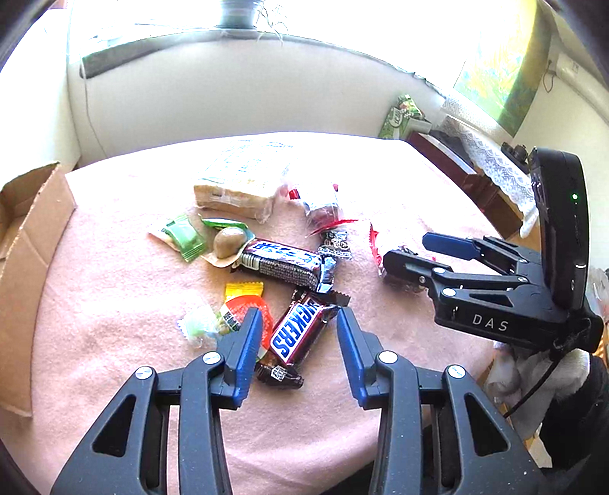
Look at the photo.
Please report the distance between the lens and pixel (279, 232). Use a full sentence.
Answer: The scene depth at pixel (279, 232) is 8.6 inches.
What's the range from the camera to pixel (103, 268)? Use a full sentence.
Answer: Measured from the camera, pixel (103, 268) is 6.0 inches away.
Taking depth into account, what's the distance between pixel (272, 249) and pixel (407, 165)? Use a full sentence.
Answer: The direct distance between pixel (272, 249) and pixel (407, 165) works out to 13.3 inches.
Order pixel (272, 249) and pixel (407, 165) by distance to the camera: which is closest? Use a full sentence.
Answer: Between pixel (272, 249) and pixel (407, 165), the one closer to the camera is pixel (272, 249).
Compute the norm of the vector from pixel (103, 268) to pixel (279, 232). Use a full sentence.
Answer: The distance of pixel (103, 268) from pixel (279, 232) is about 6.7 inches.
